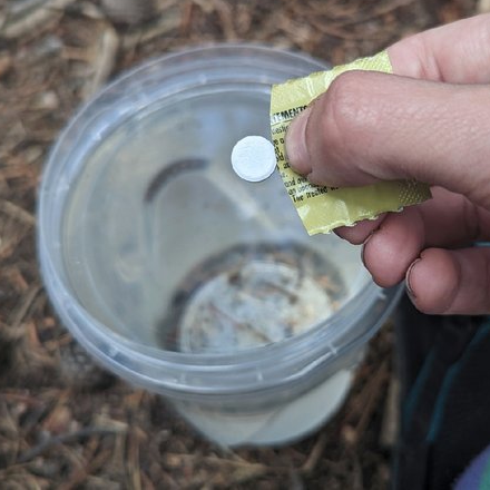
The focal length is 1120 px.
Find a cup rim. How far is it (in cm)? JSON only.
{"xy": [160, 360], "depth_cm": 31.3}
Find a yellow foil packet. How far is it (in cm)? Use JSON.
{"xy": [333, 198], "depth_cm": 27.6}
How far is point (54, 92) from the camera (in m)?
0.423
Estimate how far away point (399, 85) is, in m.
0.252
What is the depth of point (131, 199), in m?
0.365
